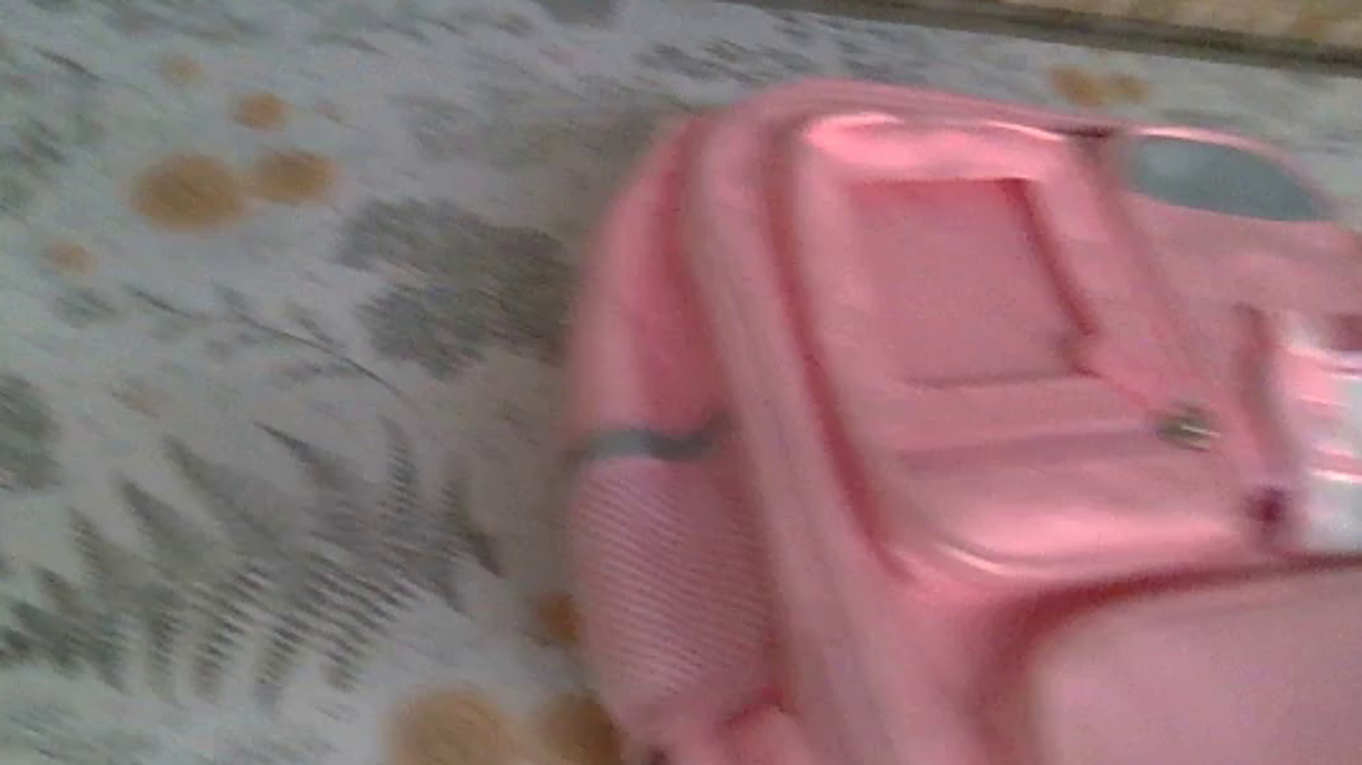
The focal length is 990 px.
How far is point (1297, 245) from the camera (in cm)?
34.2
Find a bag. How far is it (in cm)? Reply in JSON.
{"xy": [1002, 428], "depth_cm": 26.8}
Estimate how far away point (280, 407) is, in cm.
35.0
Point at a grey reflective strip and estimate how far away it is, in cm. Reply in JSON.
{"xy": [628, 440], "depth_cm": 28.9}
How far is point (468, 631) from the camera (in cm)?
32.8
